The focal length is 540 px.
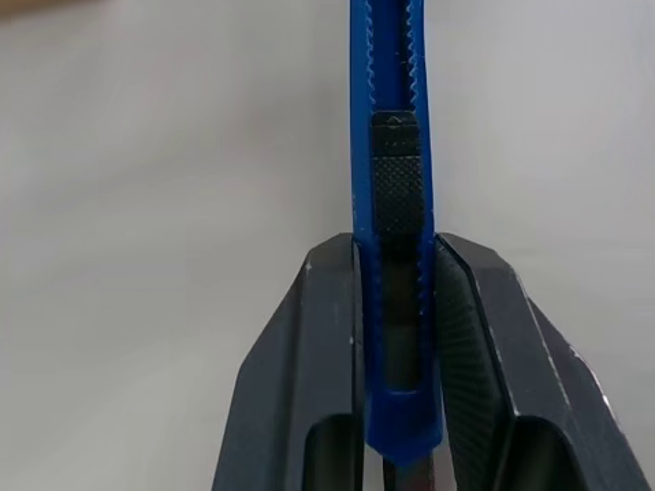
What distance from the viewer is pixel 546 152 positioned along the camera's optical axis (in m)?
0.103

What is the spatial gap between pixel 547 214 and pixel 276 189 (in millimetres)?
53

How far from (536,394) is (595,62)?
8.3 centimetres

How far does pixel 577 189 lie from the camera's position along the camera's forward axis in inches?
3.92

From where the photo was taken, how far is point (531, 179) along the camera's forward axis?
10.0cm

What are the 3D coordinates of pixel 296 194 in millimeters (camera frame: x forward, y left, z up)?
(109, 6, 10)

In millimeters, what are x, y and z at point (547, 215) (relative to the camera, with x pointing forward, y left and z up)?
(97, -40, 5)

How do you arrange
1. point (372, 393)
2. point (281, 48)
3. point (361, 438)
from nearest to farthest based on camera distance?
point (361, 438), point (372, 393), point (281, 48)

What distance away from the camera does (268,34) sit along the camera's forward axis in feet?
0.424

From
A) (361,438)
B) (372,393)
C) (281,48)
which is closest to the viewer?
(361,438)

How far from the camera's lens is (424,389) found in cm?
8.7

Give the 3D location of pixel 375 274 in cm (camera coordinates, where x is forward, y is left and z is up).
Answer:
(9.1, -0.8, -0.5)

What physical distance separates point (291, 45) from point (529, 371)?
94 millimetres

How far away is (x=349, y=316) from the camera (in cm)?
7.0

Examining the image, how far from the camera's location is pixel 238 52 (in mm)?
130

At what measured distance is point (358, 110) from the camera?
0.323 ft

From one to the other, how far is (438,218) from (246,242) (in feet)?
0.125

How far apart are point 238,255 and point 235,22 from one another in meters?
0.064

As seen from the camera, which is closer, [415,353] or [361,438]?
[361,438]

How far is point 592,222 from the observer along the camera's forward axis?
0.097 m

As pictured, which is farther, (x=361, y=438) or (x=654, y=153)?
(x=654, y=153)

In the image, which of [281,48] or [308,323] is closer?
[308,323]

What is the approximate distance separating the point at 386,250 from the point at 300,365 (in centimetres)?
3.3
